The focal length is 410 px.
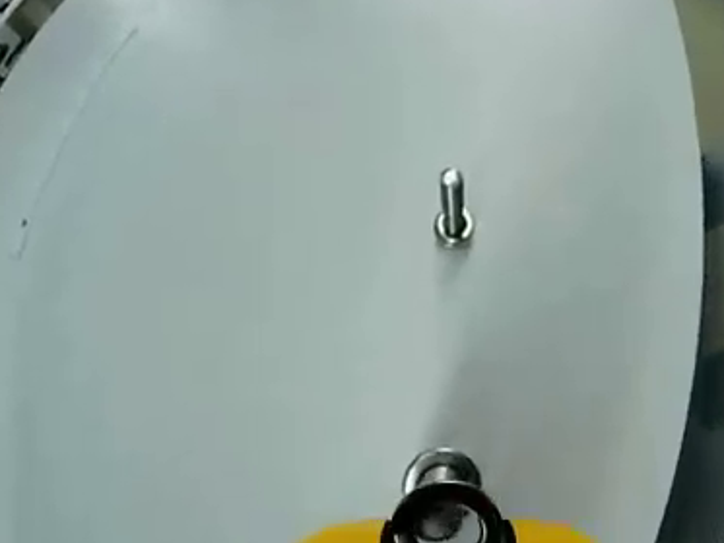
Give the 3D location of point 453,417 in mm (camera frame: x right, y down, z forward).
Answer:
(44, 71, 187)

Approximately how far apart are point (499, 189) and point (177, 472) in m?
0.255

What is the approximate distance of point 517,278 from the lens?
19.9cm

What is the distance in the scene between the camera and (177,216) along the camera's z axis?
0.265 m

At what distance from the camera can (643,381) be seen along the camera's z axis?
6.61 inches

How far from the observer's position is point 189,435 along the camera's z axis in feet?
0.719

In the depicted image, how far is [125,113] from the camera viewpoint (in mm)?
328

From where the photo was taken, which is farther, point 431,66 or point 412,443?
point 431,66

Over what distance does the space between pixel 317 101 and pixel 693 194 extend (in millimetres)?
250

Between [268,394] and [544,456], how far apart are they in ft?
0.487

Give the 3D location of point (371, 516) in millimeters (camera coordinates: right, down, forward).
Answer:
(1, 123, 182)

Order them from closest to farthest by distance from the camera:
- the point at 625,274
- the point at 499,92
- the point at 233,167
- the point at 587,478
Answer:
the point at 587,478 → the point at 625,274 → the point at 499,92 → the point at 233,167

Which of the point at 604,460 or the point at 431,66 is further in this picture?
the point at 431,66

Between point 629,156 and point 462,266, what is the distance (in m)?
0.128

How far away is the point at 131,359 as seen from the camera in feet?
0.803

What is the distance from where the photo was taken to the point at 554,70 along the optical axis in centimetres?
23.3

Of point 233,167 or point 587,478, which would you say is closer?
point 587,478

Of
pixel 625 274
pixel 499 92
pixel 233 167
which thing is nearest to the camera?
pixel 625 274

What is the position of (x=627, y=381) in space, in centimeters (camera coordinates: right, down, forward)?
(13.4, 5.2, 17.0)

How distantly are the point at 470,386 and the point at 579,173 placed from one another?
13.7 cm

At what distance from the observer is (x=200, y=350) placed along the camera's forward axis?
23.1cm

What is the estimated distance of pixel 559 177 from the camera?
210 millimetres

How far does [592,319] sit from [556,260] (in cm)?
3.6
